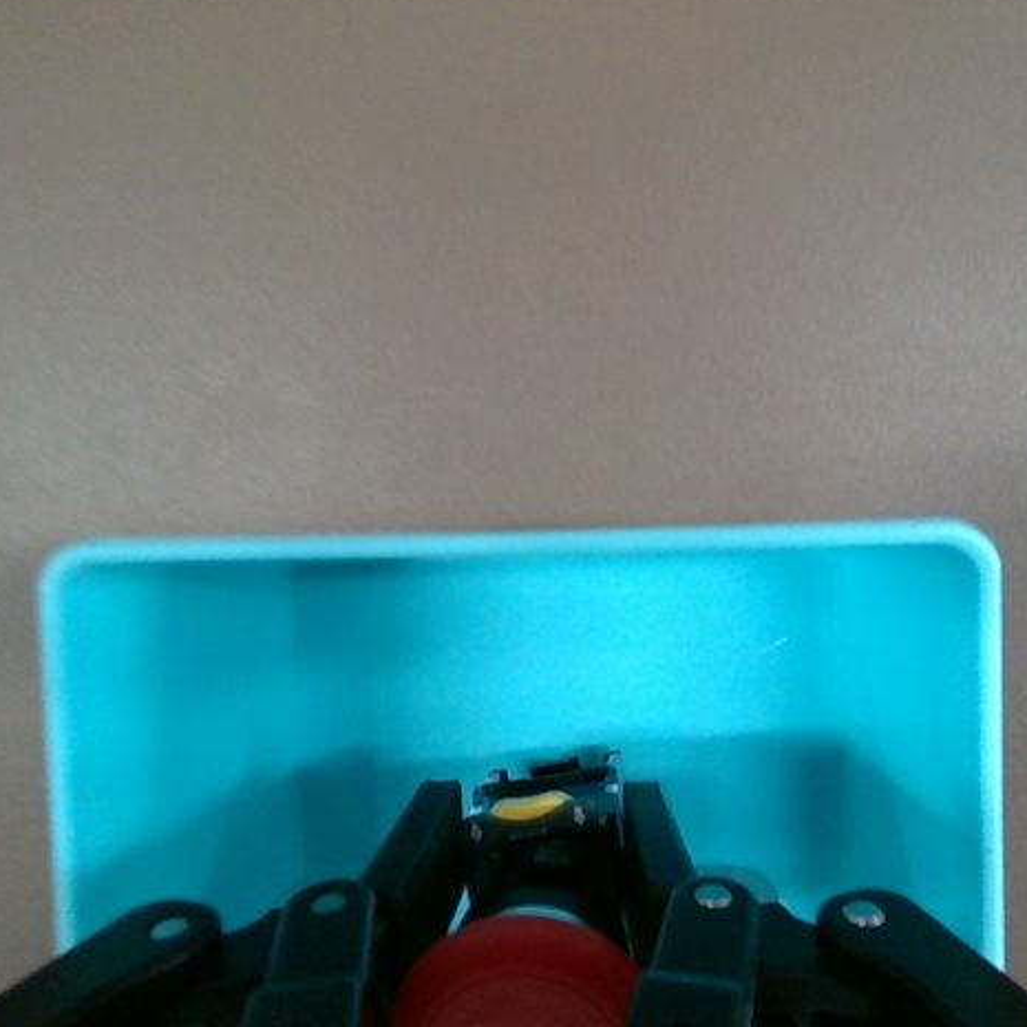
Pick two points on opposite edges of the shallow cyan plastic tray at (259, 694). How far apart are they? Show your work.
True size ≈ 14.3 cm
Opposite edges: (49, 742), (999, 742)
Size in pixels = 999 - 49 = 950 px
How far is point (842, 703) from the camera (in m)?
0.190
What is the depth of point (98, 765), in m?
0.134
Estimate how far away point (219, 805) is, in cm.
16.7
